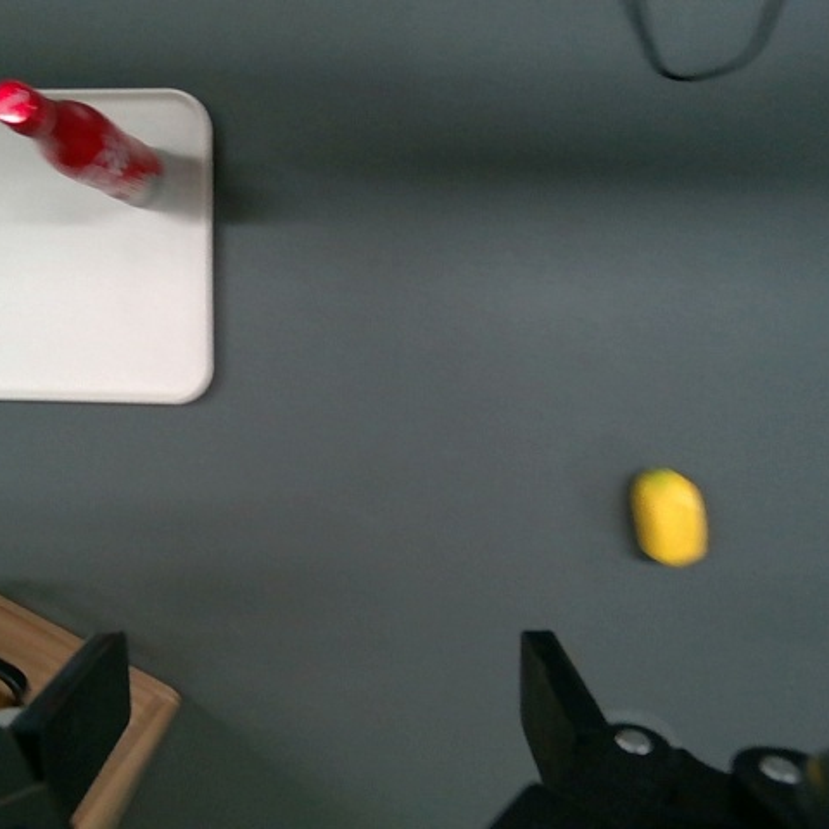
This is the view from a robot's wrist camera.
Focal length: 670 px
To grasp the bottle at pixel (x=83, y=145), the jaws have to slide left.
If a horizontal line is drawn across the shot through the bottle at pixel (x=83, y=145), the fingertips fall below it.
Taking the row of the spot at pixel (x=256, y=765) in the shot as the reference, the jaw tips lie above it.
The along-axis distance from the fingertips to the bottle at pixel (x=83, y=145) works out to 31.7 cm.
